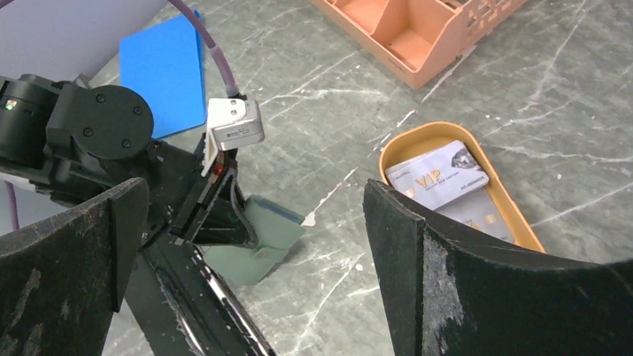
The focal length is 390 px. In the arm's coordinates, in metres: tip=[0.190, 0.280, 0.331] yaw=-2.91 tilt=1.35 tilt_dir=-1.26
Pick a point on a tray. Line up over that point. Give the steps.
Tray: at (426, 138)
Spot straight below the gripper: (370, 281)
Error right in the picture: about 0.082 m
Error up in the picture: about 0.145 m
Picture right, in the arm's axes = (cos(yaw), sin(yaw)) = (cos(-2.91), sin(-2.91)) = (-0.973, -0.230)
Picture up, in the arm's axes = (-sin(yaw), cos(yaw)) = (0.230, -0.973)
Move = error right * picture right + error up * picture up = 0.082 * (-0.973, -0.230) + 0.145 * (0.230, -0.973) = (-0.046, -0.160) m
Target = tip + move = (0.190, 0.280) + (-0.046, -0.160) = (0.144, 0.120) m
Length of the move = sqrt((-0.046)^2 + (-0.160)^2) = 0.166 m
Already lined up (within 0.02 m)? 0.166 >= 0.02, so no
